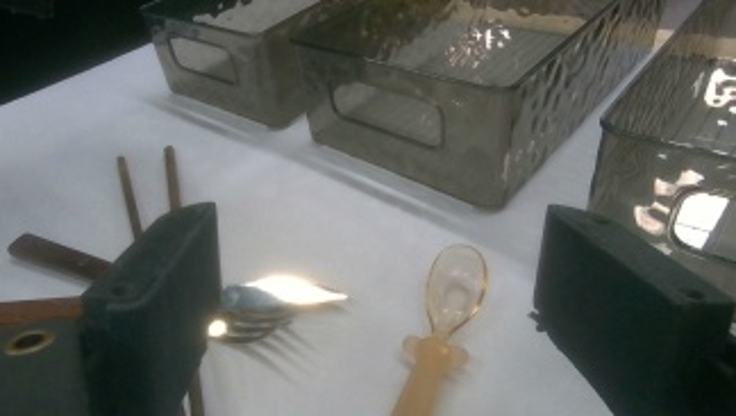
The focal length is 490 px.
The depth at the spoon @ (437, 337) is 216 millimetres.
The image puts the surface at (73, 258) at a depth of 276 millimetres.
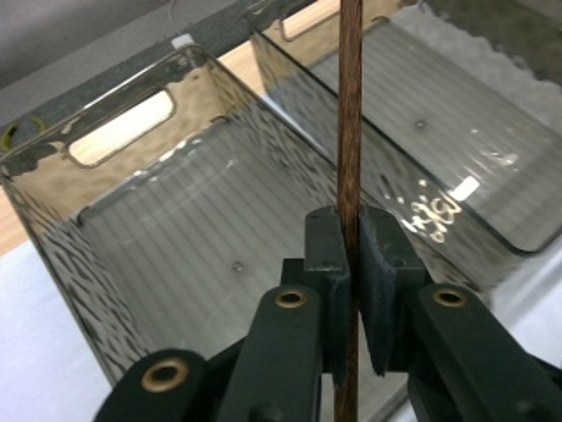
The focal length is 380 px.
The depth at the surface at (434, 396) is 62 millimetres.
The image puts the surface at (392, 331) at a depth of 74 millimetres.
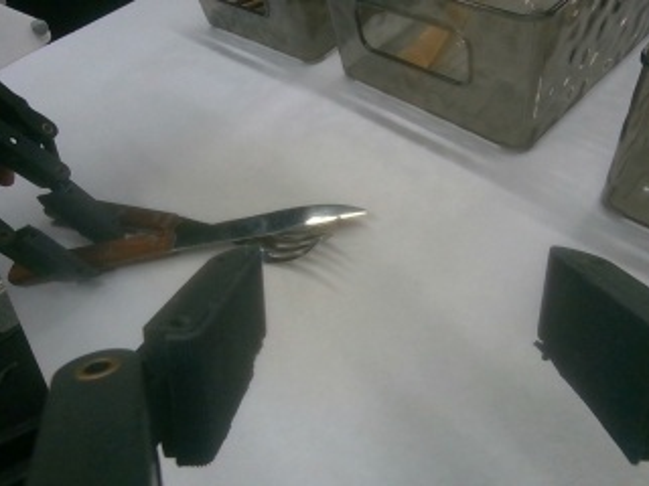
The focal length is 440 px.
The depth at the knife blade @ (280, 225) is 233 millimetres.
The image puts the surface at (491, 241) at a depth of 205 millimetres.
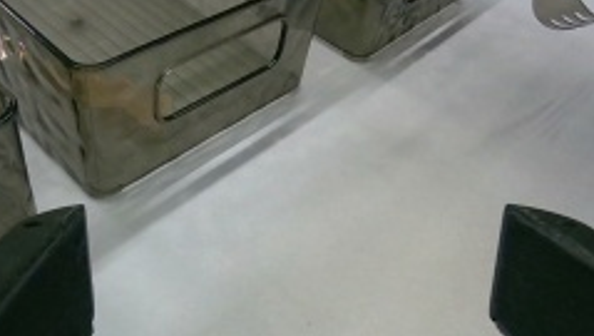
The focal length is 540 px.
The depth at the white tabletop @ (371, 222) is 268 millimetres.
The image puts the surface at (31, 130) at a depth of 257 millimetres.
